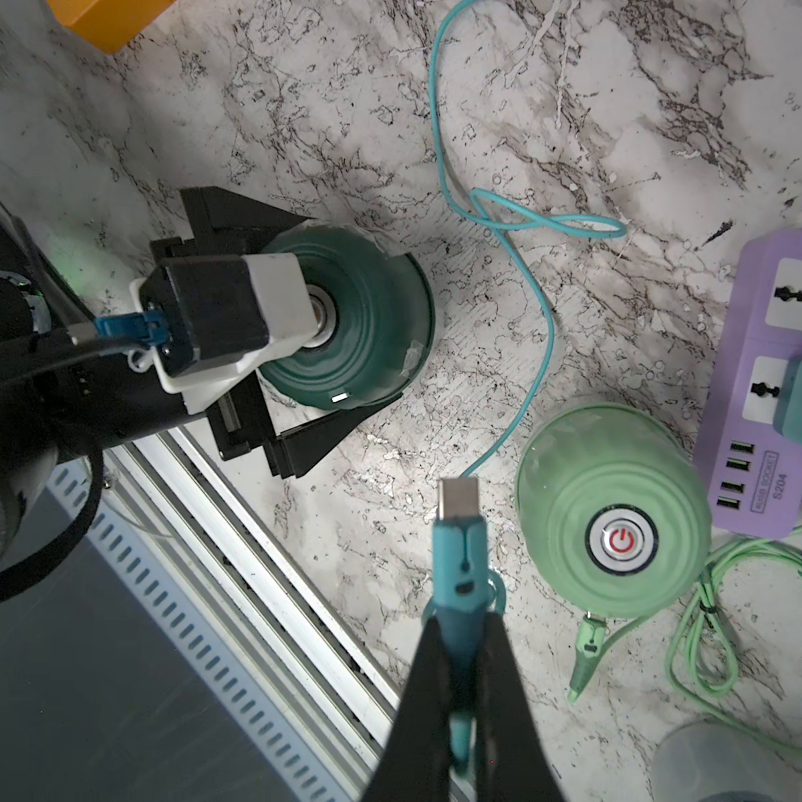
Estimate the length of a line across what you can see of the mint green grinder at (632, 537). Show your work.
Real size ≈ 7.5 cm
Endpoints: (535, 564), (710, 516)
Apparent size = √((710 - 535)² + (564 - 516)²) = 181 px
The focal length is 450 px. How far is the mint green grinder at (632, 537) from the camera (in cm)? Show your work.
Depth = focal length · real size / apparent size = 450 · 7.5 / 181 = 18.6 cm
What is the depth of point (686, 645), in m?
0.300
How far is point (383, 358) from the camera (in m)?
0.200
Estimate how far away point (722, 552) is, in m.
0.291
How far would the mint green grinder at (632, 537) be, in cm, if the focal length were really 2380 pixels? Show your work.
Depth = focal length · real size / apparent size = 2380 · 7.5 / 181 = 98.6 cm
